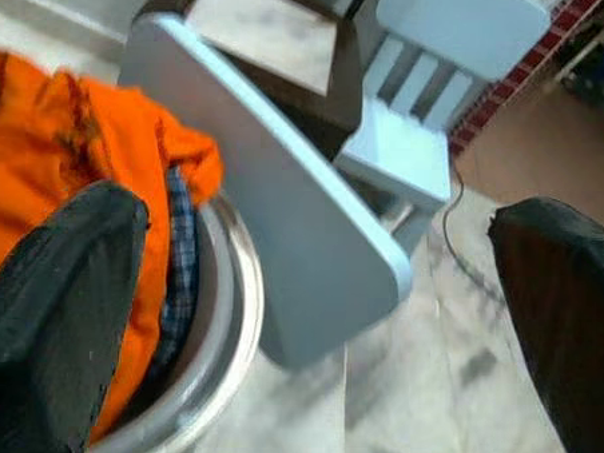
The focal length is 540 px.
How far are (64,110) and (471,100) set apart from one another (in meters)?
1.08

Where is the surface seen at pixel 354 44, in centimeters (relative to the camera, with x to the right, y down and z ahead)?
(10.7, -37.4, 110.3)

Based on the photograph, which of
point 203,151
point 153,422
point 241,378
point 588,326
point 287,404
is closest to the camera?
point 588,326

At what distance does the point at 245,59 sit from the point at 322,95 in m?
0.15

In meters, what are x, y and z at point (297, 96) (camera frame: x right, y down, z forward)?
(-0.009, -0.219, 0.903)

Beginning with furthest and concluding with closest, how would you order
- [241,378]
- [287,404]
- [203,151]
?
[287,404] → [203,151] → [241,378]

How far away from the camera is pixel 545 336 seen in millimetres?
87

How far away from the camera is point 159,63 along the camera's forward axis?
1.737 ft

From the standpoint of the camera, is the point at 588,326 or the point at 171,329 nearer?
the point at 588,326

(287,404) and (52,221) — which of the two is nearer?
(52,221)

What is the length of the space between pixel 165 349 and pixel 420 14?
1.00 meters

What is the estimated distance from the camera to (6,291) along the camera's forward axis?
0.206ft

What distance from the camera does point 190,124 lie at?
0.53m

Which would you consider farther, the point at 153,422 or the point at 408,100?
the point at 408,100

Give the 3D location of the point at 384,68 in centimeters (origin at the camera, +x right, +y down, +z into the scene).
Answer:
(19.1, -37.0, 126.2)

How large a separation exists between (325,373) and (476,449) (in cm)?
36.4

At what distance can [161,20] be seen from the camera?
52.3 centimetres

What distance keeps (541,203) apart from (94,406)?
8.1 cm

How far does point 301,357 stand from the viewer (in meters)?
0.53

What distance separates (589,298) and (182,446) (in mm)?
329

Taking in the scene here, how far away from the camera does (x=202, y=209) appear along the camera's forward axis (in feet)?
1.53

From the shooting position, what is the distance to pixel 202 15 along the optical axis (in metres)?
0.94

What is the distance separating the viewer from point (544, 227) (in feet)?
0.28
